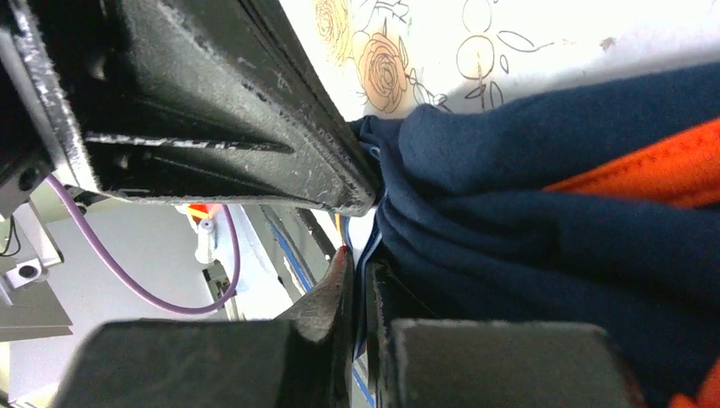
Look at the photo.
Point 289,246 appears at a camera distance of 11.9 inches.
By my estimate, point 602,31 is 2.7 inches from the camera.
Subtracting the depth of point 87,121 from that of point 306,263 gives 7.7 inches.
Weighing point 253,267 against point 194,220 for camera distance, the nearer is point 253,267.
From the lens, point 149,201 is about 4.2 inches away.
The straight-line distance between point 253,267 and point 306,263 is 8.5 inches.
